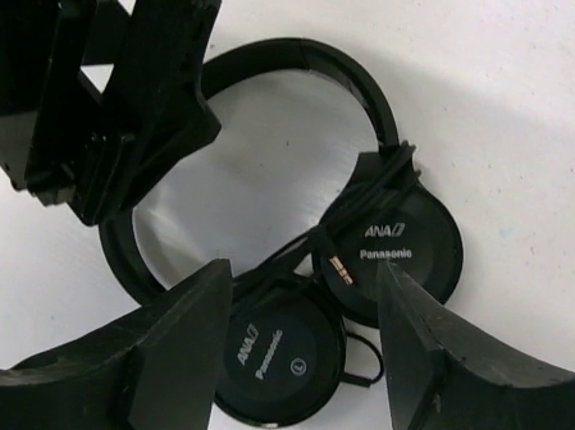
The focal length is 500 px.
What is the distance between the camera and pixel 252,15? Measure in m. 0.282 metres.
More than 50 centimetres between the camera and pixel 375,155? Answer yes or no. no
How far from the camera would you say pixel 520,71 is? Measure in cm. Pixel 520,71 sits about 24.9 centimetres away.
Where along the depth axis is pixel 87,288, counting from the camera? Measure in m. Its depth is about 0.278 metres.
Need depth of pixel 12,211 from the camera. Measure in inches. 11.6 inches or so.
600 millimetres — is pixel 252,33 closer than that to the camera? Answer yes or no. yes
